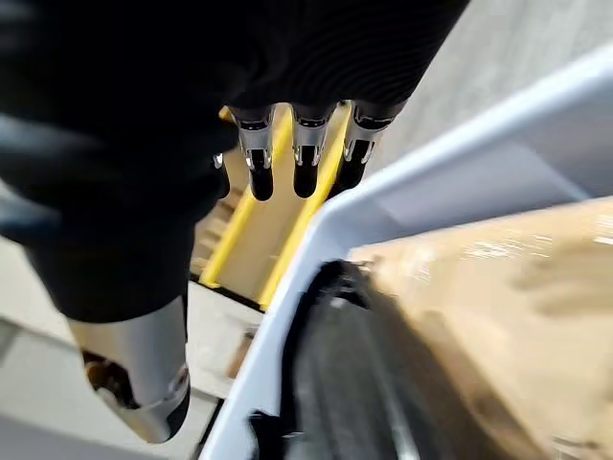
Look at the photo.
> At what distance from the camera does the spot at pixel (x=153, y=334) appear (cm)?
9.3 cm
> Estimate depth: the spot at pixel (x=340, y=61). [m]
0.075 m
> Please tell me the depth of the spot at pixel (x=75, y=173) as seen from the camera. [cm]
5.9 cm
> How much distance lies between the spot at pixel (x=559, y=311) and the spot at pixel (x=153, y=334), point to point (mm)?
176 mm
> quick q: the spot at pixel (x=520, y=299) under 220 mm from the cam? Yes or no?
Yes
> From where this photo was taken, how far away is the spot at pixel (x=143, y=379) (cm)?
10.0 cm
